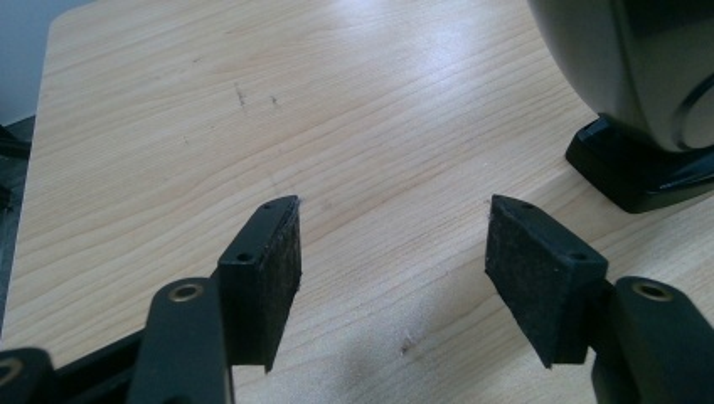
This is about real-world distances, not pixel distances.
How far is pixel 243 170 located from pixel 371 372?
0.134 meters

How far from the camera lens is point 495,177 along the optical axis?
7.35 inches

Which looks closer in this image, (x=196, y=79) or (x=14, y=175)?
(x=196, y=79)

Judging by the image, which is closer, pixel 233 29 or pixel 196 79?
pixel 196 79

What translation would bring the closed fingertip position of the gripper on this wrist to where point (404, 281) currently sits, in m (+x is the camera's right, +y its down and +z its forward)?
(0.011, 0.028, 0.048)

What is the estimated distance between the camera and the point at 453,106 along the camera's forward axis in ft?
0.727

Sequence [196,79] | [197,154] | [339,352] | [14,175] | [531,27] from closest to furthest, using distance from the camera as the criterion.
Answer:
1. [339,352]
2. [197,154]
3. [531,27]
4. [196,79]
5. [14,175]

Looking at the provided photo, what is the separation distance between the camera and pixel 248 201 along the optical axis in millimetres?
202

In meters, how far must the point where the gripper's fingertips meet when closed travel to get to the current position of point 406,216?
0.069

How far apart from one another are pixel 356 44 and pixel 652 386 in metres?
0.272

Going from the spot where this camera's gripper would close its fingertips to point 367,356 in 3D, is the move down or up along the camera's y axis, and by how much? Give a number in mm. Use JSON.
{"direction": "down", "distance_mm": 54}

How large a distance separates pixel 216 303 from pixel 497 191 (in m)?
0.153

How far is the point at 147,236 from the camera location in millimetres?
197

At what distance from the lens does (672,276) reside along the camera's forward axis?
146 millimetres

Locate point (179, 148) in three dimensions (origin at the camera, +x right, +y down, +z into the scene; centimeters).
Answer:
(-11.5, -3.4, 23.6)

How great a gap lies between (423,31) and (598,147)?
161 millimetres

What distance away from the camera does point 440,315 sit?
5.93 inches

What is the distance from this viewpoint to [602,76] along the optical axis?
9.9 cm

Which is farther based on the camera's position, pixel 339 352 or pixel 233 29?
pixel 233 29

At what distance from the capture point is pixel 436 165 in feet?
0.645

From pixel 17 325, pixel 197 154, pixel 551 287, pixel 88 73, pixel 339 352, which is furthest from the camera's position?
pixel 88 73

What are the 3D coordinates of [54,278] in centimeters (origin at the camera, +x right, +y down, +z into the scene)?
(-15.8, 4.0, 18.9)

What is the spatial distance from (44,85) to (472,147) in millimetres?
354

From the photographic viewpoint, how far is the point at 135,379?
48mm

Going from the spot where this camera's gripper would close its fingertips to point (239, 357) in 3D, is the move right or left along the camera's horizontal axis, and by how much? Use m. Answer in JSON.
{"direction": "left", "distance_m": 0.034}

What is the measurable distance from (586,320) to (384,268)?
0.326 ft

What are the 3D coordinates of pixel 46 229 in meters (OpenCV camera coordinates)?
(-0.181, 0.016, 0.210)
